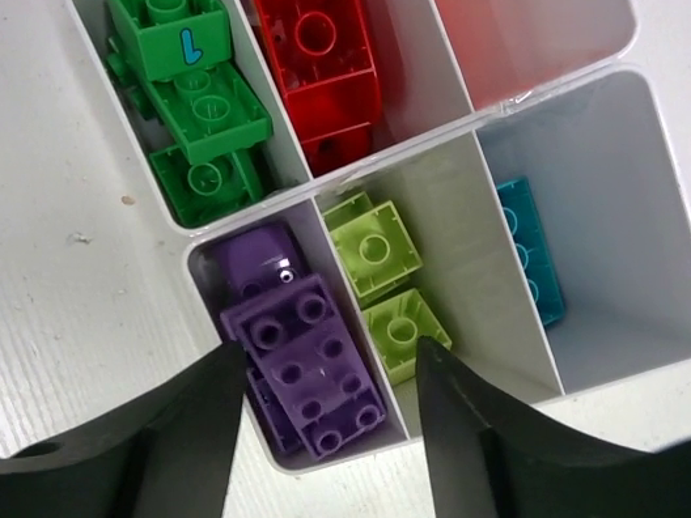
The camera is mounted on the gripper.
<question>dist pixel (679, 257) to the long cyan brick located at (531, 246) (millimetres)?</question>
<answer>66 millimetres</answer>
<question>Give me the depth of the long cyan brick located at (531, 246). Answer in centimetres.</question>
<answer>22 centimetres</answer>
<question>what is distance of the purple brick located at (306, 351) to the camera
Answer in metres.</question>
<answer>0.17 metres</answer>
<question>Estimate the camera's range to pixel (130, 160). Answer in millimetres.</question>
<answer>241 millimetres</answer>
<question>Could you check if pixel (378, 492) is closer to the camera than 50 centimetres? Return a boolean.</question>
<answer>True</answer>
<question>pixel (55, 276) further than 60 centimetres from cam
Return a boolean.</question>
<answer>False</answer>
